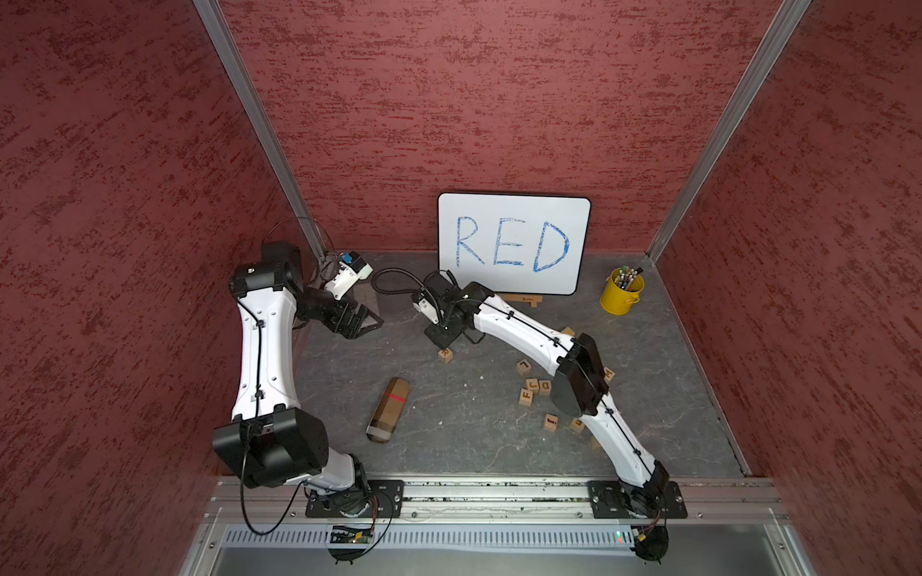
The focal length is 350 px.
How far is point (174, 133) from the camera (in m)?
0.653
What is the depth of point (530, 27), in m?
0.741
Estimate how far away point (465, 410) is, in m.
0.883
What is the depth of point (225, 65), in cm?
78.2
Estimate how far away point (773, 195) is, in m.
0.779
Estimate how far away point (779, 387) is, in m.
0.762
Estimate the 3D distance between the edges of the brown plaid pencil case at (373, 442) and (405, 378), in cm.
16.5
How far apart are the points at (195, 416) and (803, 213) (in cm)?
130.4
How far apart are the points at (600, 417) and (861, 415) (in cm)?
45.4
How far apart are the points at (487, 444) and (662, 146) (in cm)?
91.6
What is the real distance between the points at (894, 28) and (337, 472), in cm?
117.1
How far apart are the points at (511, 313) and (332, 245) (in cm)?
87.1
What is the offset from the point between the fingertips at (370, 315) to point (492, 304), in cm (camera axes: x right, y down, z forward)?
25.6, -2.9, -9.8
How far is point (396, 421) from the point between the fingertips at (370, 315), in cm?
28.7
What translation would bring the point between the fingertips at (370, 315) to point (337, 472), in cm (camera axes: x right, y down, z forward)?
-1.4, 25.7, -14.5
